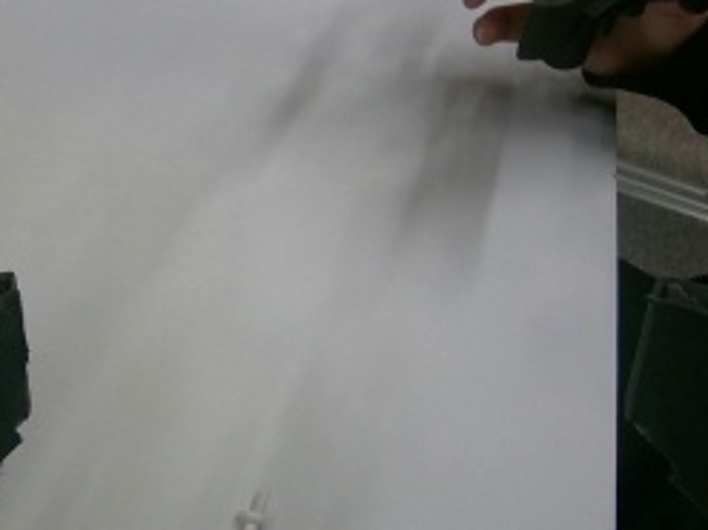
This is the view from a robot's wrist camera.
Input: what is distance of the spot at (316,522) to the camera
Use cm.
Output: Maybe 21.2 centimeters.
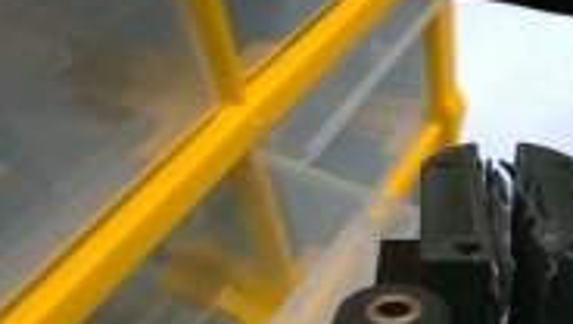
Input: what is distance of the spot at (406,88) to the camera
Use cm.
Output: Maybe 29.2 centimeters.
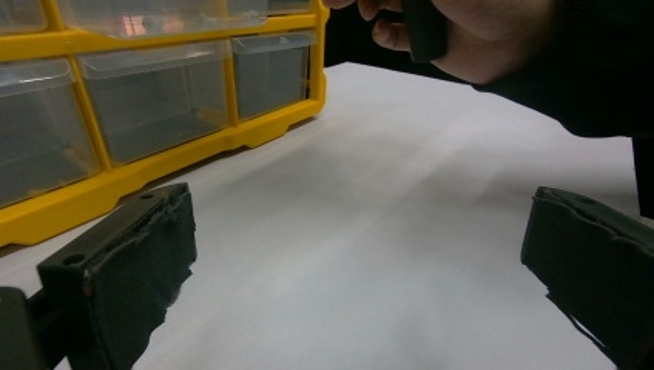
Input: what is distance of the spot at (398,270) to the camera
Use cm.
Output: Maybe 21.2 centimeters.
